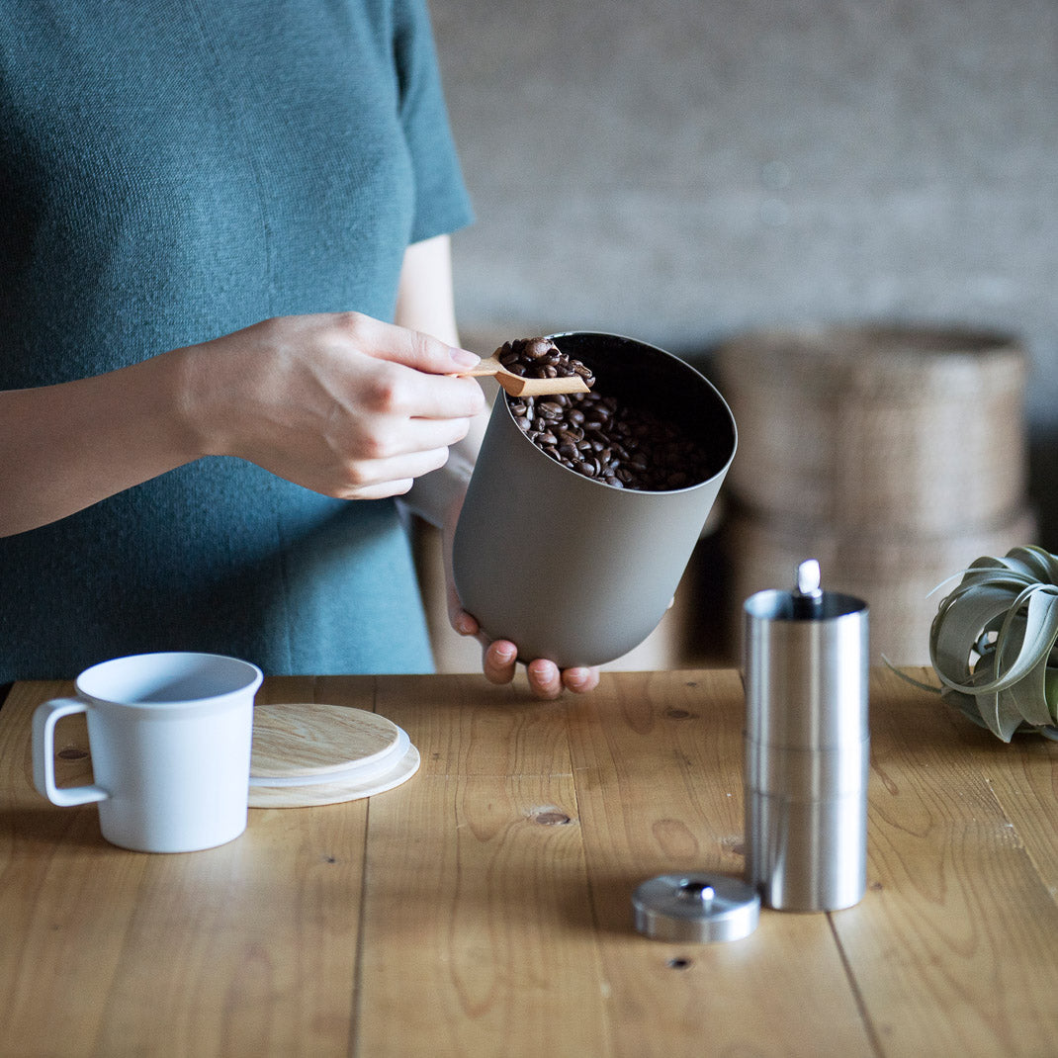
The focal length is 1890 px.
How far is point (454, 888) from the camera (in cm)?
80.6
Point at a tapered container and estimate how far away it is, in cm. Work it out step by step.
Position in the image: (583, 525)
Endpoints: (519, 655), (678, 360)
Apparent span = √((678 − 519)² + (655 − 360)²) = 335 px
Physical span ≈ 16.4 cm
Distance = focal length × physical span ÷ apparent span = 1890 × 16.4 ÷ 335 = 92.5 cm
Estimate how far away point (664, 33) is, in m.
2.016
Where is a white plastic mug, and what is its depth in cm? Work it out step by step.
Position in the image: (160, 749)
Endpoints: (33, 756), (251, 742)
Apparent span = √((251 − 33)² + (756 − 742)²) = 218 px
Physical span ≈ 9.6 cm
Distance = focal length × physical span ÷ apparent span = 1890 × 9.6 ÷ 218 = 83.2 cm
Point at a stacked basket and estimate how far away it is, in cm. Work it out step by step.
Position in the image: (876, 464)
Endpoints: (734, 464), (1025, 467)
Apparent span = √((1025 − 734)² + (467 − 464)²) = 291 px
Physical span ≈ 29.3 cm
Distance = focal length × physical span ÷ apparent span = 1890 × 29.3 ÷ 291 = 190.3 cm
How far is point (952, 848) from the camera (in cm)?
83.9
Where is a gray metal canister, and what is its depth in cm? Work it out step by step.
Position in the image: (806, 744)
Endpoints: (806, 563), (806, 909)
Apparent span = 909 − 563 = 346 px
Physical span ≈ 14.2 cm
Distance = focal length × physical span ÷ apparent span = 1890 × 14.2 ÷ 346 = 77.6 cm
